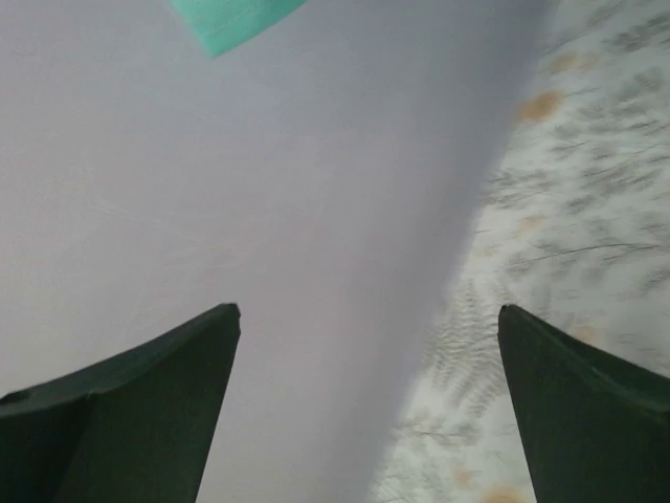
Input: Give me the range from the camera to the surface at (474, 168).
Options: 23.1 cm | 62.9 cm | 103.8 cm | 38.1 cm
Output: 38.1 cm
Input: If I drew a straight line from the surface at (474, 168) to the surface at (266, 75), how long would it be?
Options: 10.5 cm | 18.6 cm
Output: 18.6 cm
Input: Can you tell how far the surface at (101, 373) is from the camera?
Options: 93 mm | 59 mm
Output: 93 mm
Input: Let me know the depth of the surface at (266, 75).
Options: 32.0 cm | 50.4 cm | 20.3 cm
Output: 32.0 cm
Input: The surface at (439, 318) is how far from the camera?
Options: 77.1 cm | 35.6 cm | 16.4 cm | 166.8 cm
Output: 35.6 cm
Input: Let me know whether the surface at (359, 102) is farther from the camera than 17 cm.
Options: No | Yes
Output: Yes
